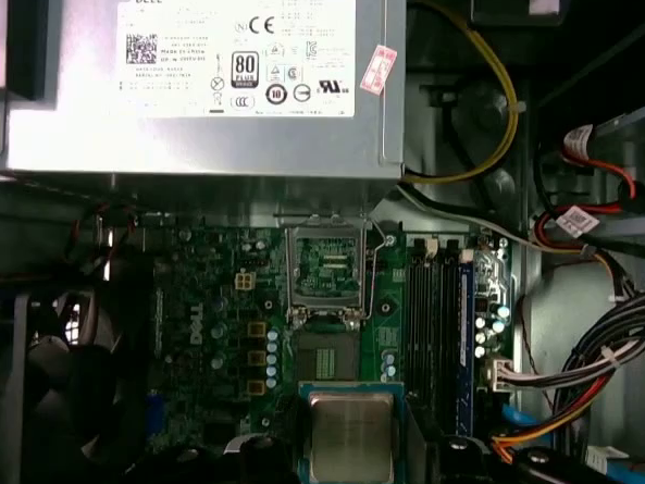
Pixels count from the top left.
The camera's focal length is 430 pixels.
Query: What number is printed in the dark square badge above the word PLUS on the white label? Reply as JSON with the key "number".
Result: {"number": 80}
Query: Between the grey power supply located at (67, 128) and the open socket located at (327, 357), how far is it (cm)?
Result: ~19.4 centimeters
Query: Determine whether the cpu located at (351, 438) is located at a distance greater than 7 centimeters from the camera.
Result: yes
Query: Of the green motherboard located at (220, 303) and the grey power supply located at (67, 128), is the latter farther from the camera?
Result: no
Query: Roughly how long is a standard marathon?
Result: A standard marathon is about 42 kilometres, or 26 miles, long.
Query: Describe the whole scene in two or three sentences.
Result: A computer case lies open, with a big metal box bearing a white label at the top and a green circuit board below it. Black jaws at the bottom hold a square processor, while a dark fan sits on the left. Bundles of coloured cables run down the right side.
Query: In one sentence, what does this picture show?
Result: It shows the inside of an open desktop computer, with a processor held by a gripper near the socket on the circuit board.
